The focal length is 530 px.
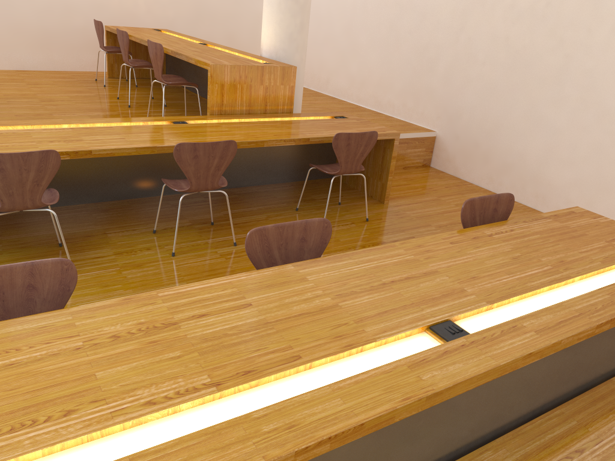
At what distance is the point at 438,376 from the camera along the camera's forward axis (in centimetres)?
142

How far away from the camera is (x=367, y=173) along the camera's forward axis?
179 inches

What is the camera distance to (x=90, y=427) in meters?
1.14

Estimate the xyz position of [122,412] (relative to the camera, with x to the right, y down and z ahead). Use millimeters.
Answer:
(-412, 406, 1188)

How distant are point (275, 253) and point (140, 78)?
5540 mm

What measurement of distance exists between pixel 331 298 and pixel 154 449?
0.79m

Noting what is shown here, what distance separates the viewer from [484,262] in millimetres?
2110

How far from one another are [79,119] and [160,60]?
989 millimetres

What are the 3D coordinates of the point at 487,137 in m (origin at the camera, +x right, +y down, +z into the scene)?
(1.70, -0.88, 5.02)

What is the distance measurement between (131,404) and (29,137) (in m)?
2.42

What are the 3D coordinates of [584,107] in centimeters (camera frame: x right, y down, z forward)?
(219, -98, 422)

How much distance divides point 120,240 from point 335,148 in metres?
1.52

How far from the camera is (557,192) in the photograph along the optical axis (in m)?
4.51

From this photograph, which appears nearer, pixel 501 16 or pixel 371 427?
pixel 371 427

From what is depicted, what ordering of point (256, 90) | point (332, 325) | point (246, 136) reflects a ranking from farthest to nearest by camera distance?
point (256, 90) > point (246, 136) > point (332, 325)

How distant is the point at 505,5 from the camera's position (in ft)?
15.3

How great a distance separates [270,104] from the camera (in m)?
4.38

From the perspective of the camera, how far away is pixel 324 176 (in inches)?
193

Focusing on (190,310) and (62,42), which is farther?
(62,42)

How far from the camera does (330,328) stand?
1576 millimetres

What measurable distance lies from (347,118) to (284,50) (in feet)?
2.92

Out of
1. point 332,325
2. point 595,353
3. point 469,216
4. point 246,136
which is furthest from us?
point 246,136

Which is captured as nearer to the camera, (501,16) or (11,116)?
(11,116)
